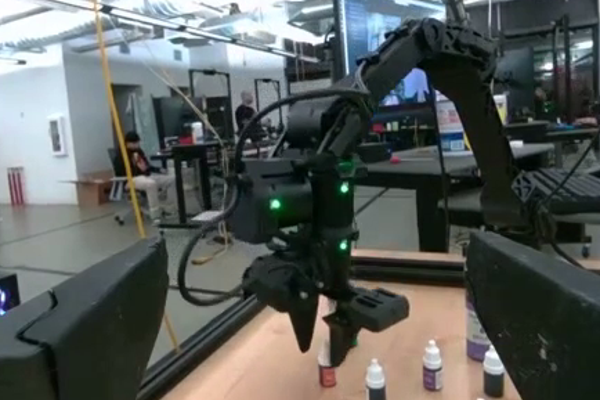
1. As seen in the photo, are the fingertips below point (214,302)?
No.
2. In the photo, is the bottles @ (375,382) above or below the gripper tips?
Below.
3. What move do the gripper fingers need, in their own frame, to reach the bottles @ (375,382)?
0.088m to the right, 0.286m down and 0.235m forward.
